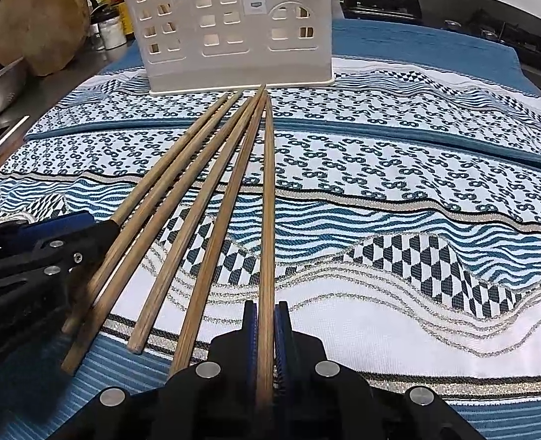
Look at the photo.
the spot at pixel (208, 273) depth estimate: 14.3 centimetres
distance between the spot at pixel (323, 252) and the spot at pixel (352, 327): 4.0 centimetres
further back: the spot at pixel (275, 166) or the spot at pixel (323, 252): The spot at pixel (275, 166)
distance from camera to the spot at pixel (24, 216): 19.3 centimetres
depth of the spot at pixel (295, 290): 13.6 centimetres
